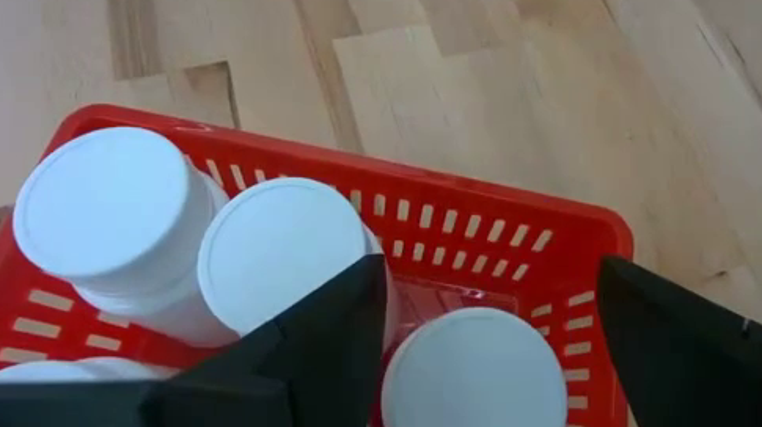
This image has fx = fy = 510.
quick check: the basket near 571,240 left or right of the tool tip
right
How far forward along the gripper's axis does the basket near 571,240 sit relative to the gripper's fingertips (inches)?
1.4 inches
